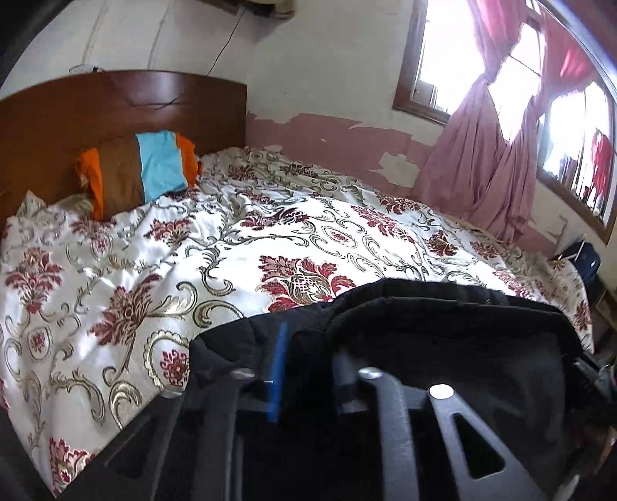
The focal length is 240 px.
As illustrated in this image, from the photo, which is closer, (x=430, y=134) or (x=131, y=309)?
(x=131, y=309)

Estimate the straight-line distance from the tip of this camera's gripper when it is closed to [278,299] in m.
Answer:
0.156

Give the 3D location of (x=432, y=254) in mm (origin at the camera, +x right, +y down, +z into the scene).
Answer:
(391, -42, 649)

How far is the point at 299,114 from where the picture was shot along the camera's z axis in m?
1.161

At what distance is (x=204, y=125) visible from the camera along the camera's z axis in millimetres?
966

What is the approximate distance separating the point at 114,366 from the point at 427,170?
1.316 meters

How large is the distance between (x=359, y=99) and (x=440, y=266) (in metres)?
0.986

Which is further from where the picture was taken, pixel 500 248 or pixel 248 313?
pixel 500 248

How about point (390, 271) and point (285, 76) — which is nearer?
point (390, 271)

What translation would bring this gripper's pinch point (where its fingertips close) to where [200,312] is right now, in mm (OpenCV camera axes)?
(-112, 13, 109)

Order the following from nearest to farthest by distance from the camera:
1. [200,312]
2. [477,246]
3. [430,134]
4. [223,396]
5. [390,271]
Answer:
[223,396] → [200,312] → [390,271] → [477,246] → [430,134]

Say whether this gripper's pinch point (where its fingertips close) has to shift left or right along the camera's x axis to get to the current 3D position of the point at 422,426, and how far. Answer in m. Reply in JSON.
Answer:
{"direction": "right", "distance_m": 0.037}

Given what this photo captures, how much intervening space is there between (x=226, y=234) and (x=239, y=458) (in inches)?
16.94

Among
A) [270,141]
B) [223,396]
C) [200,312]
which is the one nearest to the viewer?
[223,396]

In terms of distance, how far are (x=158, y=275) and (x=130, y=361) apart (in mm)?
169

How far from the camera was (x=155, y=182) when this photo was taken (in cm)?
65.6

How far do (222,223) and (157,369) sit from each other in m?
0.472

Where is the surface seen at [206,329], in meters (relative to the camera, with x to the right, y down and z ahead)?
(-0.101, 0.064, 0.229)

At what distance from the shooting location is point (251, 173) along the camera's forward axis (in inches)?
40.29

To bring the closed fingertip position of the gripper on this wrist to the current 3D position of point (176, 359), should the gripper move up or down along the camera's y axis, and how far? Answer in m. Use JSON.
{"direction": "down", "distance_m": 0.054}

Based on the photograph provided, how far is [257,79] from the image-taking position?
3.668ft

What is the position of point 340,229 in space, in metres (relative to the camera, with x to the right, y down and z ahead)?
(0.081, -0.086, 0.512)

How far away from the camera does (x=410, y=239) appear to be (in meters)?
0.581

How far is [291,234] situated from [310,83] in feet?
3.813

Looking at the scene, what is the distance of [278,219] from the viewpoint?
1.793ft

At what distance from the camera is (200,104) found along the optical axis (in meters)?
0.883

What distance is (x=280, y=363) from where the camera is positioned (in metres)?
0.087
